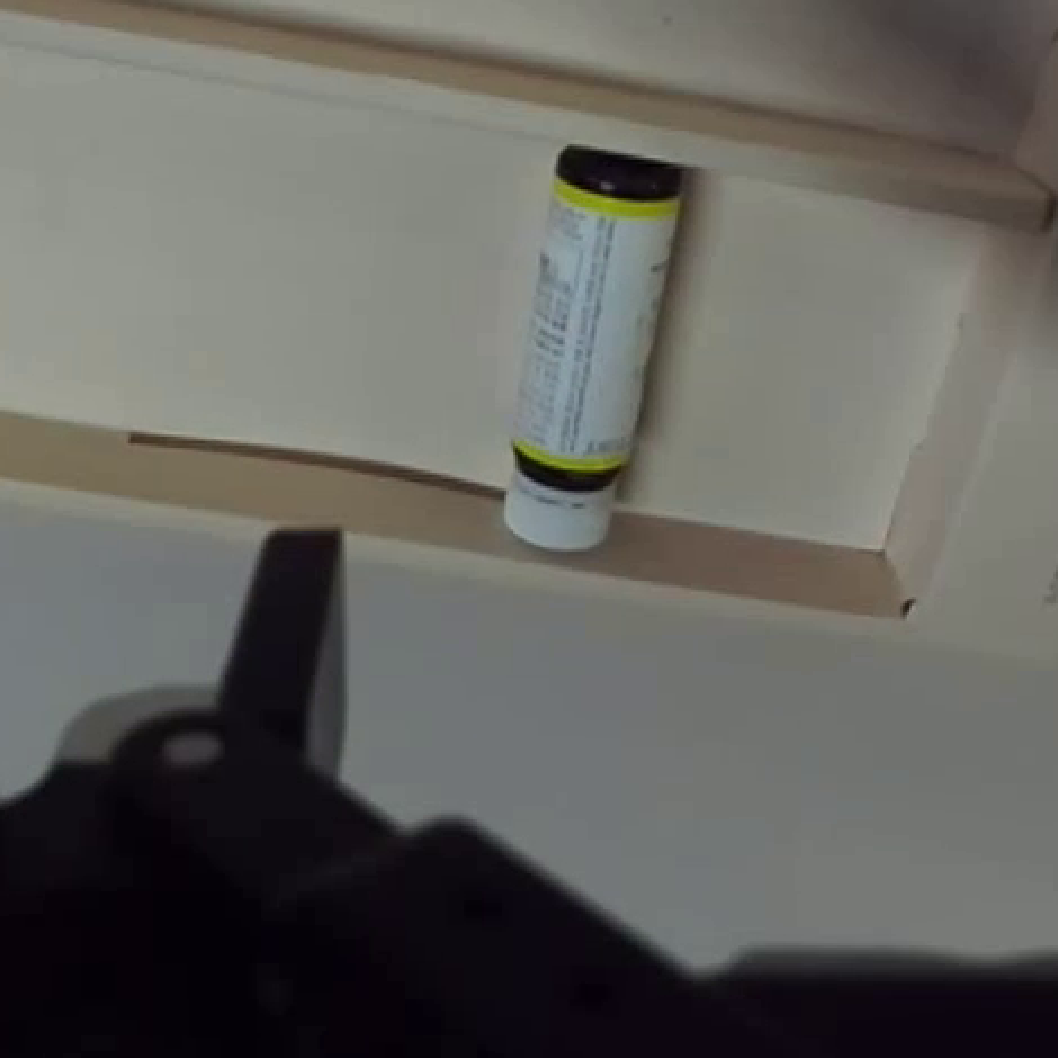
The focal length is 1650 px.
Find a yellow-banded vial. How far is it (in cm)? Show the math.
Position in the image: (593, 323)
Edge pixels: (525, 340), (649, 364)
Size in pixels = √((649 − 525)² + (364 − 340)²) = 126 px
True size ≈ 2.4 cm
Depth = focal length × true size / size in pixels = 1650 × 2.4 / 126 = 31.4 cm
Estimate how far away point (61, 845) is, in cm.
11.3
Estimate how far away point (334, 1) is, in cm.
29.9
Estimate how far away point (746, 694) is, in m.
0.365
